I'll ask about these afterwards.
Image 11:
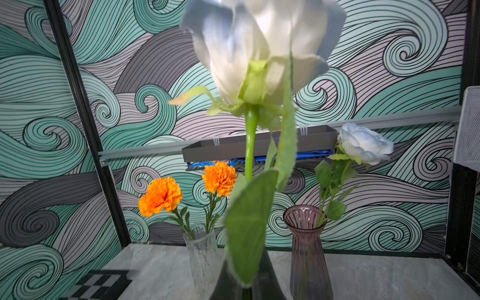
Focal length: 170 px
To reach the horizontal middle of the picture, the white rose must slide left.
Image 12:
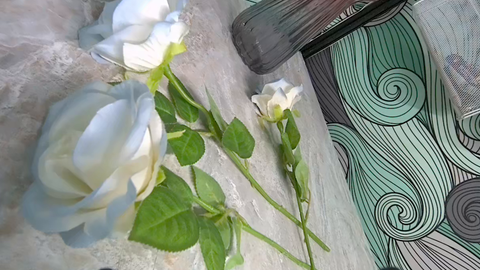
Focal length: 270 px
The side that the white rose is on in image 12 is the left.
